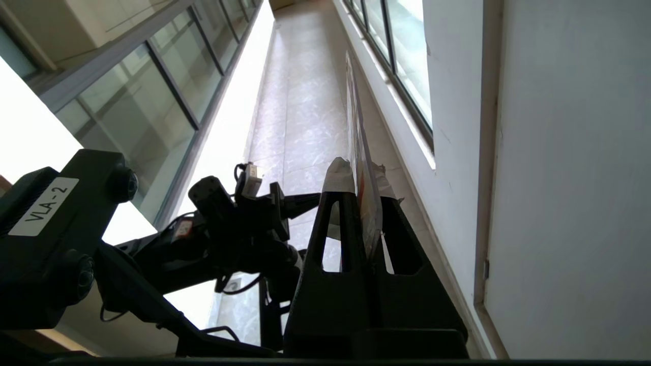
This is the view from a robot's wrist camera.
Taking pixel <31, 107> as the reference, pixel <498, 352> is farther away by 17 centimeters.
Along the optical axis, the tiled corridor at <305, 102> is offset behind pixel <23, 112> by 283 centimeters.
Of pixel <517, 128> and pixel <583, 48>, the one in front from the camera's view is pixel <583, 48>.
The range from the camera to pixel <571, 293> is 62 centimeters.
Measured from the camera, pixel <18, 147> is 91 centimeters away.
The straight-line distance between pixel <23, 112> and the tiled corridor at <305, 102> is 299 centimeters.
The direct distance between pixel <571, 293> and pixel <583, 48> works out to 44 centimeters.
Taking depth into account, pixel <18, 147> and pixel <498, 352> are 165 centimeters apart.
